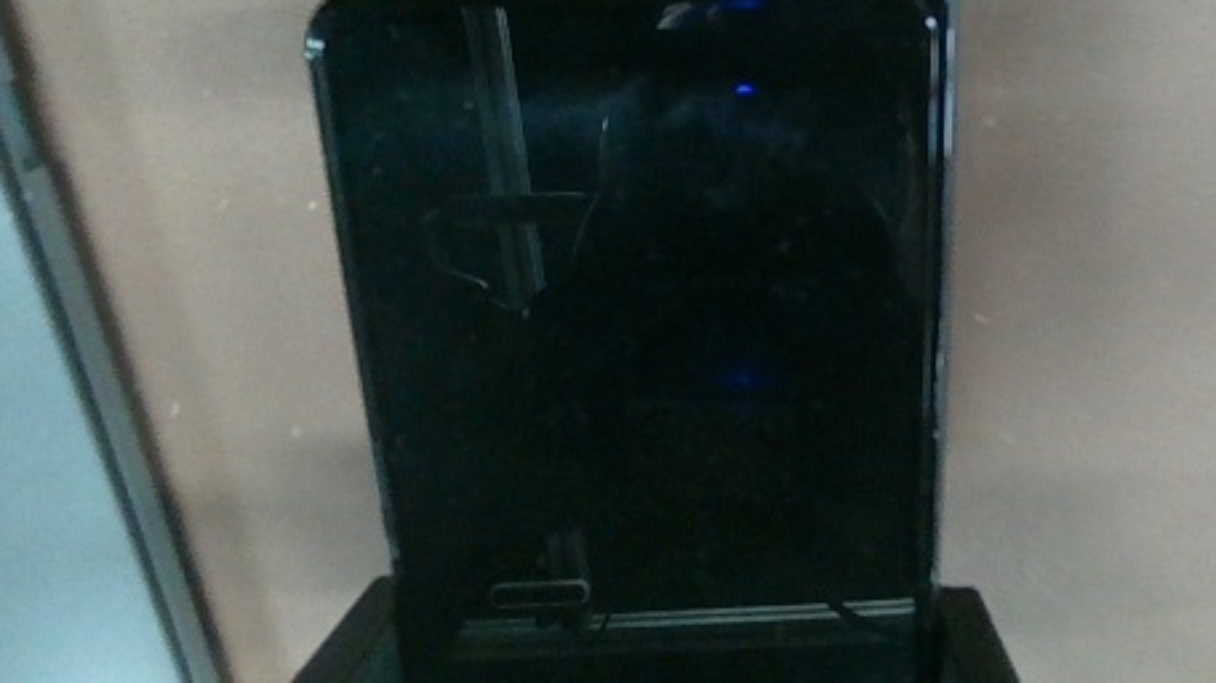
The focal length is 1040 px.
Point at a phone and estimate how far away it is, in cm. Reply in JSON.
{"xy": [644, 209], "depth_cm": 11.1}
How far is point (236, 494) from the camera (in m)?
0.17
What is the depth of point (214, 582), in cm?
17.9
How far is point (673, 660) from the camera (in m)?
0.13
